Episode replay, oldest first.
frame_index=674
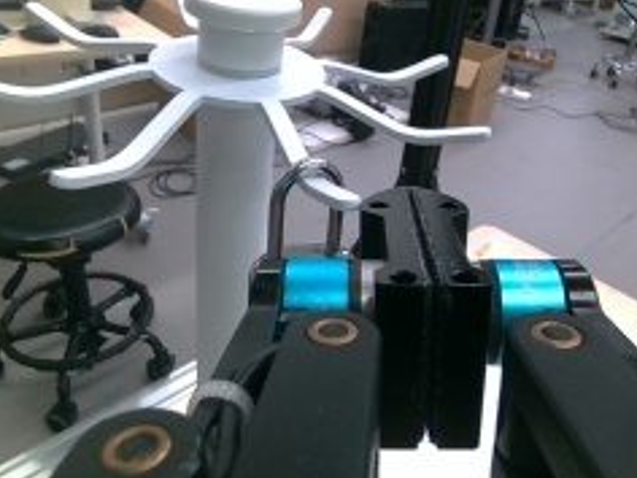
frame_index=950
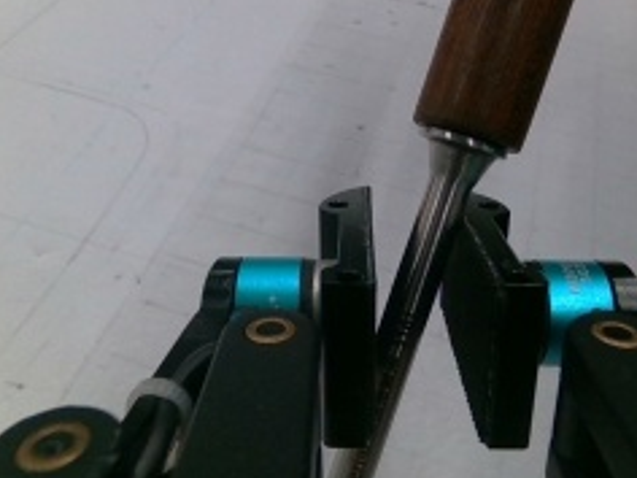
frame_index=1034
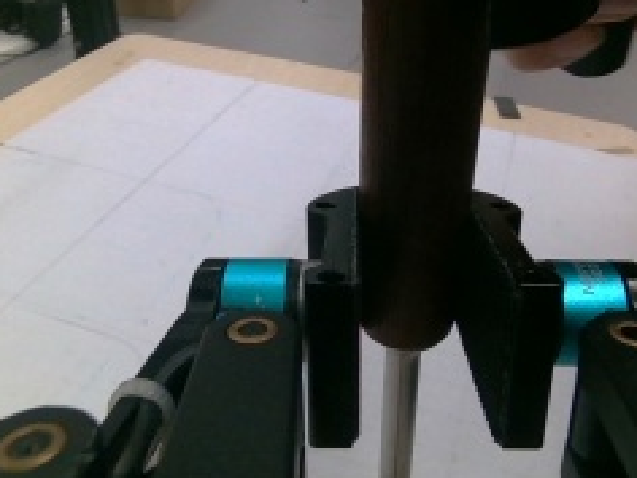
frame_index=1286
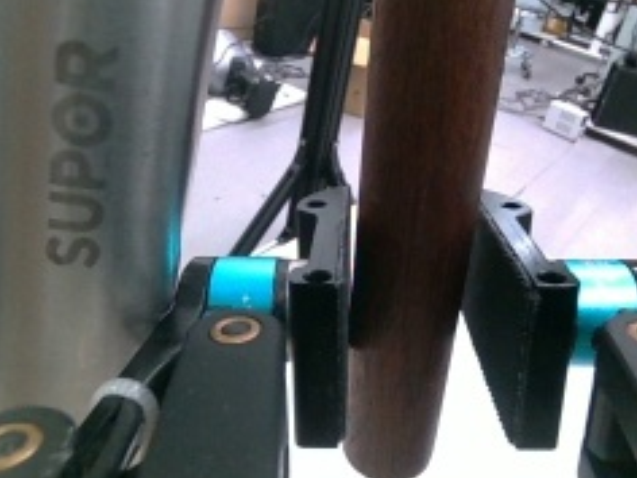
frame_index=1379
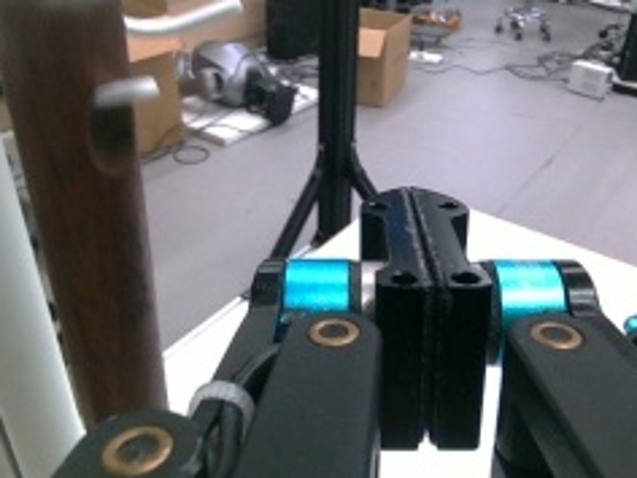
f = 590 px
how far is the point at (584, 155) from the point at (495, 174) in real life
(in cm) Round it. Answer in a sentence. The 3D distance between the point at (495, 174) and the point at (584, 155) comes to 47 centimeters.
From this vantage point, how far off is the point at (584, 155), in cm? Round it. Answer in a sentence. The depth at the point at (584, 155) is 243 centimeters.
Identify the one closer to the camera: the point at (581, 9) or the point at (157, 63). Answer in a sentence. In the comparison between the point at (581, 9) and the point at (157, 63), the closer to the camera is the point at (157, 63).
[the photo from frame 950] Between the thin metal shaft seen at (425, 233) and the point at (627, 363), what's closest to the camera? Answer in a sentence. Between the point at (627, 363) and the thin metal shaft seen at (425, 233), the nearer to the camera turns out to be the point at (627, 363).
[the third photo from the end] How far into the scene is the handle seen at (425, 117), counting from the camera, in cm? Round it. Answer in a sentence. The image puts the handle seen at (425, 117) at a depth of 8 centimeters.
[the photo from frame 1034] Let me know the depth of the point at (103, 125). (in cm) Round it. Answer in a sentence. The range from the camera to the point at (103, 125) is 50 centimeters.
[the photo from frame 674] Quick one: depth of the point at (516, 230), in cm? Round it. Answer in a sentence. The distance from the camera to the point at (516, 230) is 213 centimeters.
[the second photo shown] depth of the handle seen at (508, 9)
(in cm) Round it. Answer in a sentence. The handle seen at (508, 9) appears at a camera distance of 8 centimeters.
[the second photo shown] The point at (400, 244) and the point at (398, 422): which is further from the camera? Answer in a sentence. In terms of distance to the camera, between the point at (400, 244) and the point at (398, 422) the larger belongs to the point at (400, 244).
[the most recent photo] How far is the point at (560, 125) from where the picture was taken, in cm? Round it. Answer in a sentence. The distance between the lens and the point at (560, 125) is 269 centimeters.
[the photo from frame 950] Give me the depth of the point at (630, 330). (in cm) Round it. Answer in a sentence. The point at (630, 330) appears at a camera distance of 7 centimeters.
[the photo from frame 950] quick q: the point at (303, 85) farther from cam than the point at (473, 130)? yes
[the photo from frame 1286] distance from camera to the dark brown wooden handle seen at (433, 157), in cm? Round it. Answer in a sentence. The camera's distance to the dark brown wooden handle seen at (433, 157) comes out to 8 centimeters.
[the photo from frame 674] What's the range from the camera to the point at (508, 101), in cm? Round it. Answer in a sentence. The point at (508, 101) has a depth from the camera of 330 centimeters.
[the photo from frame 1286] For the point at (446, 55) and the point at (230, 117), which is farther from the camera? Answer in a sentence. Of the point at (446, 55) and the point at (230, 117), the more remote from the camera is the point at (230, 117).
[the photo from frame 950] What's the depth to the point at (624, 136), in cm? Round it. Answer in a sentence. The depth of the point at (624, 136) is 26 centimeters.
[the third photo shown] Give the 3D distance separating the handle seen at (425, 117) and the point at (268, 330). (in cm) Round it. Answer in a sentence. The 3D distance between the handle seen at (425, 117) and the point at (268, 330) comes to 4 centimeters.
